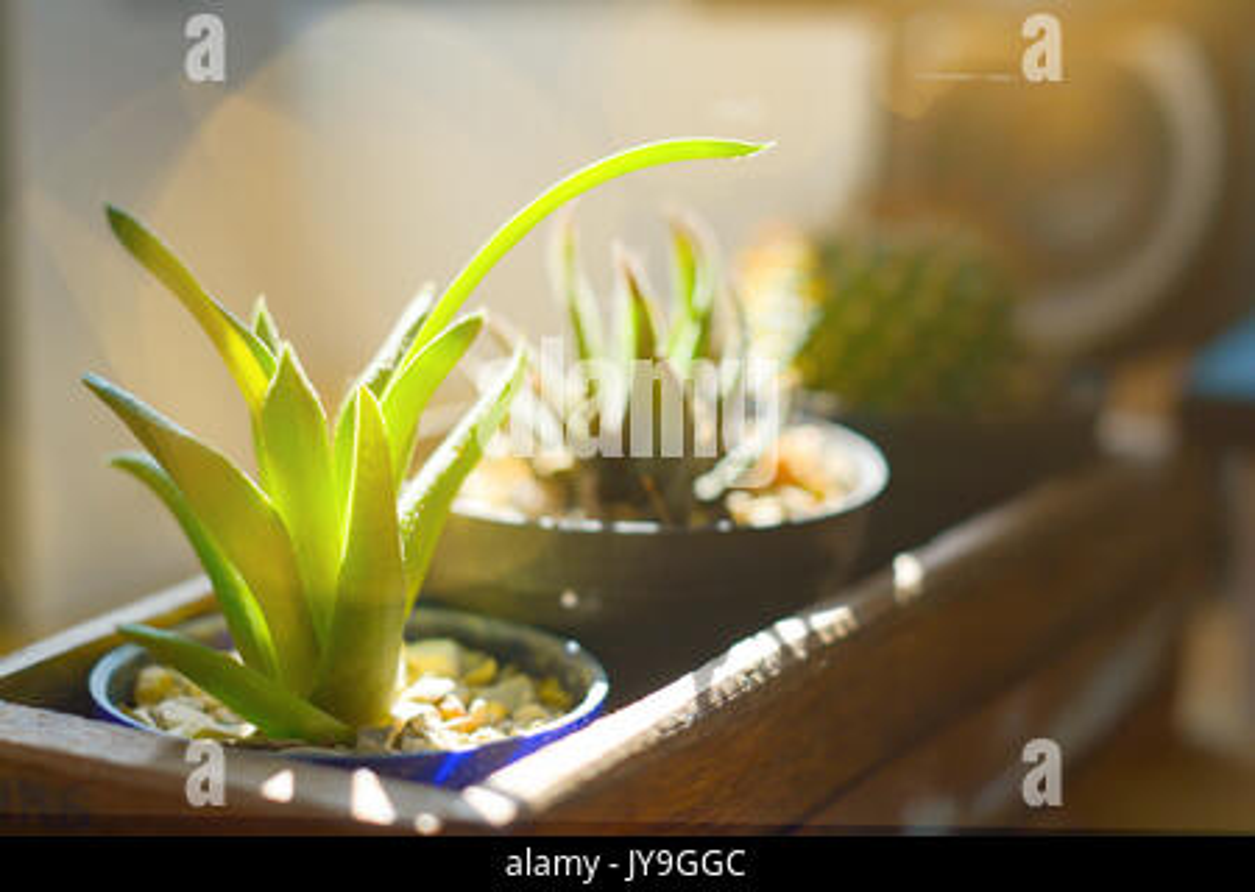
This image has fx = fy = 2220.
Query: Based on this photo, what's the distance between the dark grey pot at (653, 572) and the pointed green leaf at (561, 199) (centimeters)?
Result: around 7.0 cm
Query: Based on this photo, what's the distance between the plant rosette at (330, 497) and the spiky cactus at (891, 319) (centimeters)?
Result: around 22.2 cm
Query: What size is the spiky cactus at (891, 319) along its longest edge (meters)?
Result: around 0.065 m
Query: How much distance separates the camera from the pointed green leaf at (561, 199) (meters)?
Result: around 0.296 m
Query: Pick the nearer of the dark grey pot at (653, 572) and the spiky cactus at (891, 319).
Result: the dark grey pot
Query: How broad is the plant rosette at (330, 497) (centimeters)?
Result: around 9.5 cm
